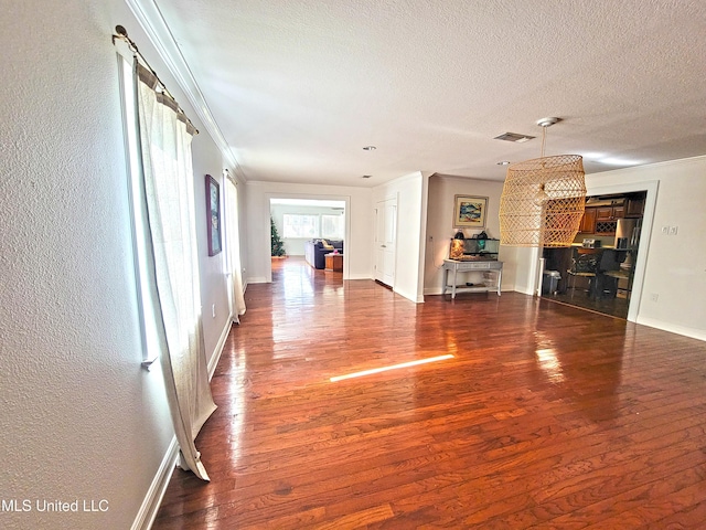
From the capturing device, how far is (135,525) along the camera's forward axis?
1.21m

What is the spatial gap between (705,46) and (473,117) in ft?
4.20

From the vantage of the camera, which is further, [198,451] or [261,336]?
[261,336]

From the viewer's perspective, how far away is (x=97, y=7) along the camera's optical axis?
3.51 feet

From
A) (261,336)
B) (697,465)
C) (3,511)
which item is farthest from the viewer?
(261,336)

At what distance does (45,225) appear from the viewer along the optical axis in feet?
2.65

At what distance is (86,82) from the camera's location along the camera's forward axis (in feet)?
3.30

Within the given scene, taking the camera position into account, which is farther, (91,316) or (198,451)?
(198,451)

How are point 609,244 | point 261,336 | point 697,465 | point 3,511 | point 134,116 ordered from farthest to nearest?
1. point 609,244
2. point 261,336
3. point 697,465
4. point 134,116
5. point 3,511

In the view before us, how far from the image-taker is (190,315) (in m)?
1.79

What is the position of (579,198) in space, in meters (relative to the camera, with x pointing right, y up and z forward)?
(1.65, 0.49, 2.13)

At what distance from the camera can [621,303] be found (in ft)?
17.8

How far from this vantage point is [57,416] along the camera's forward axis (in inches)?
32.7

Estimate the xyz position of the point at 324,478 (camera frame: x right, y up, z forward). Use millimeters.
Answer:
(-153, -1159, 1587)

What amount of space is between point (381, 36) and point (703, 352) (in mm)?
4729

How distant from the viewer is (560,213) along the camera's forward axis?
2199 millimetres

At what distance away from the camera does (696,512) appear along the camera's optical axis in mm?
1427

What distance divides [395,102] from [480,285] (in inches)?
193

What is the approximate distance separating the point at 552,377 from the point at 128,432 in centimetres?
315

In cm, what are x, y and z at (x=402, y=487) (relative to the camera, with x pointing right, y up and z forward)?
(26, -117, 154)

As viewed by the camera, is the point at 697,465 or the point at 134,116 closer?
the point at 134,116

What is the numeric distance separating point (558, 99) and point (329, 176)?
4.04 m

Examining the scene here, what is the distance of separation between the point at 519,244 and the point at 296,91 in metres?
2.11
